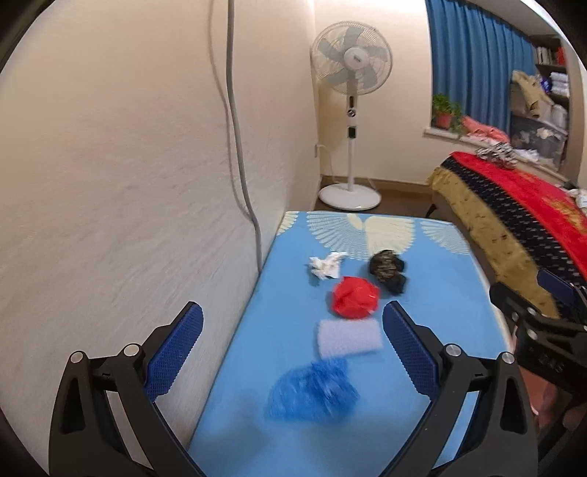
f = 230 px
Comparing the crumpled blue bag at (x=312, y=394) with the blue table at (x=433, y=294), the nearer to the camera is the crumpled blue bag.
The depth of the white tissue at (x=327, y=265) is 15.9 inches.
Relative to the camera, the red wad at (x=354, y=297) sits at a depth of 13.1 inches.
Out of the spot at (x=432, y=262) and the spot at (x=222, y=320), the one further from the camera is the spot at (x=432, y=262).
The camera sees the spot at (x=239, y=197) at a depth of 12.5 inches.
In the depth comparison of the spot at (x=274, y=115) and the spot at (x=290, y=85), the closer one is the spot at (x=274, y=115).
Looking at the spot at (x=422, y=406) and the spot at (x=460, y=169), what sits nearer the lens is the spot at (x=422, y=406).
